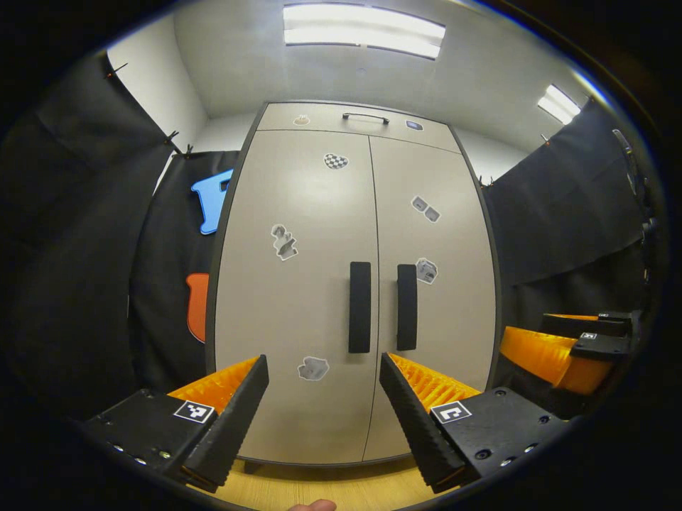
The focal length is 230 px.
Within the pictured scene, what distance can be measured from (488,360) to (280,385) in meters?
0.357

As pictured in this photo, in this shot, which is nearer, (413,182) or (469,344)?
(469,344)

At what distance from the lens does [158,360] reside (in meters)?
0.502

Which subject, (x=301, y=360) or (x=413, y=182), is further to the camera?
(x=413, y=182)

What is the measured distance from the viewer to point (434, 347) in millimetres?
306

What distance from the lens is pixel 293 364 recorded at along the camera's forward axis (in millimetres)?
275

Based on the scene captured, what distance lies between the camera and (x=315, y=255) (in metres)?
0.320

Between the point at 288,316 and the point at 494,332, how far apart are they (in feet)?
1.182

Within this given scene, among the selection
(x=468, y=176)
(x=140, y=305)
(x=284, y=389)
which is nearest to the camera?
(x=284, y=389)

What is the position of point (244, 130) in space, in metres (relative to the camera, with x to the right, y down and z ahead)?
(-0.715, -1.071, 1.355)

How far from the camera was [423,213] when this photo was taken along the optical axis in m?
0.365

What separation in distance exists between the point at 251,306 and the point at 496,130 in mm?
2476

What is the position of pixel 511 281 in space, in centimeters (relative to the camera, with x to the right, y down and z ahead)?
(87.1, 14.4, 91.1)

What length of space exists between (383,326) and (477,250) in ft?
0.759

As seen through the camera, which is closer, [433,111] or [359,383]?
[359,383]

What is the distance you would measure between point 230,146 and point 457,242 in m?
1.612

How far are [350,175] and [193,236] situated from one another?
638 mm

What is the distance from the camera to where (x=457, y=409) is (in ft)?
0.200

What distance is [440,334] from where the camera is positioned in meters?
0.312

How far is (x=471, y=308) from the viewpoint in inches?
12.95

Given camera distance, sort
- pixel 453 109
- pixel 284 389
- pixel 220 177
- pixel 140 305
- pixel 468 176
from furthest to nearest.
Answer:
pixel 453 109 → pixel 220 177 → pixel 140 305 → pixel 468 176 → pixel 284 389

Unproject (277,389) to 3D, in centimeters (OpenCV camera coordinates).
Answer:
(-8.8, 21.6, 26.0)

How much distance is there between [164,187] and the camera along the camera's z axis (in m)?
0.657
